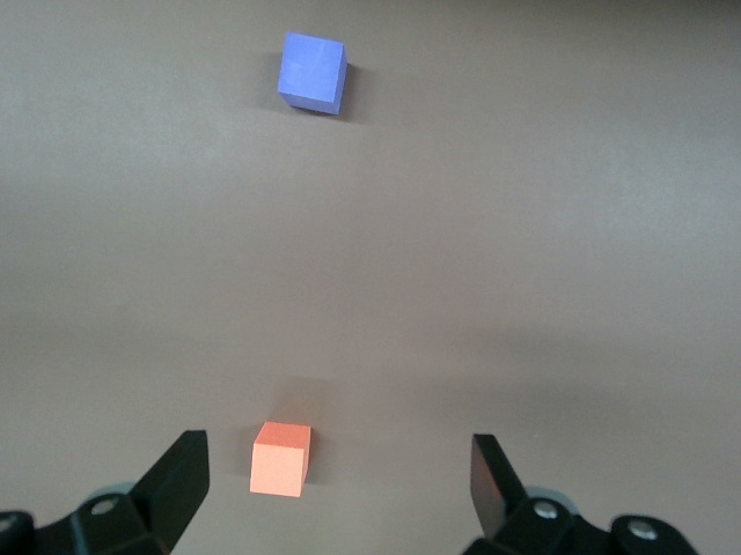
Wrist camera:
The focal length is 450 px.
If a level laser beam moves downward across the image from its top, which of the orange block near <281, 444> or the blue block near <315, 63> does it cross first?
The blue block
In a y-up frame laid over the photo, is the y component of the offset vector from the blue block near <315, 63> toward the orange block near <281, 444> positive or negative?
Negative
In the camera view, is neither 'the gripper is left of the blue block near <315, 63>' nor 'the blue block near <315, 63> is right of the gripper' false?
No
